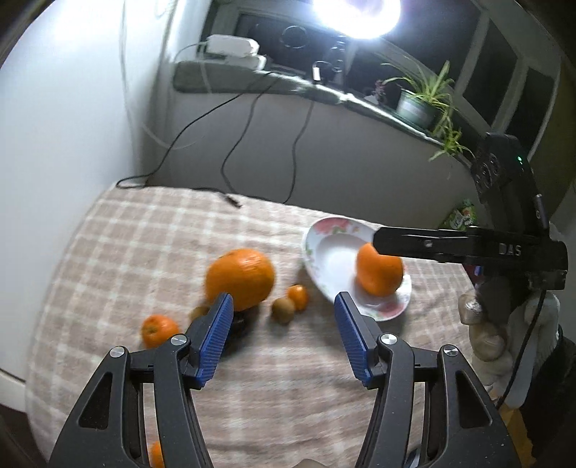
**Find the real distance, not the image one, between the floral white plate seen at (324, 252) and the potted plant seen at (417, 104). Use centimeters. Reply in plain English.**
Around 62.6 cm.

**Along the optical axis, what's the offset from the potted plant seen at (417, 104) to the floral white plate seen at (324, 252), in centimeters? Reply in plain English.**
Close to -20.7 cm.

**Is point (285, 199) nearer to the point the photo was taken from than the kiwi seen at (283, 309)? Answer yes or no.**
No

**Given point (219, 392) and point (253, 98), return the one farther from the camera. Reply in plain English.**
Point (253, 98) is further away.

